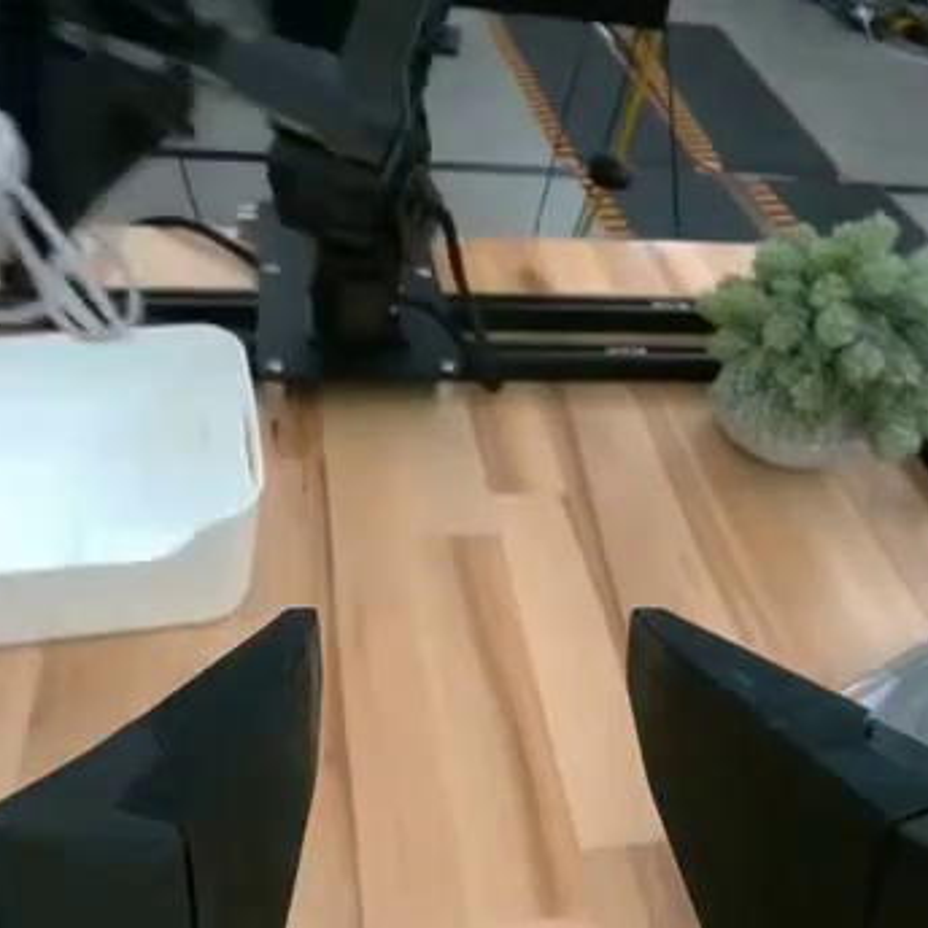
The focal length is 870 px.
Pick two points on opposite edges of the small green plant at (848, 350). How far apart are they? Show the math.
True size ≈ 14.0 cm
Edges: (807, 228), (884, 458)
Size in pixels = √((884 − 807)² + (458 − 228)²) = 243 px
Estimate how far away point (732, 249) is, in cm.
73.0
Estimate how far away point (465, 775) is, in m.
0.39
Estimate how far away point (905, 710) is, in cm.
35.6
